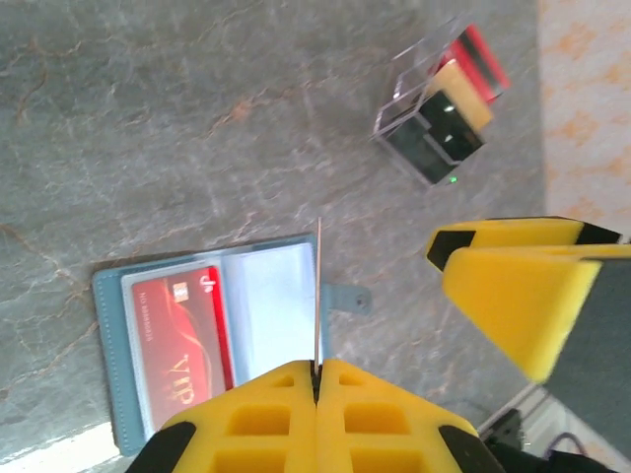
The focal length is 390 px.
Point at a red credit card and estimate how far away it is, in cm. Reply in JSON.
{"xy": [178, 307], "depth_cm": 22.6}
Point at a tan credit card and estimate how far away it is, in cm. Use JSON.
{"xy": [450, 79], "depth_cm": 34.2}
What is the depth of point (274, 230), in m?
0.283
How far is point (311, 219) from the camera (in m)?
0.306
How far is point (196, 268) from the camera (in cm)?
23.6
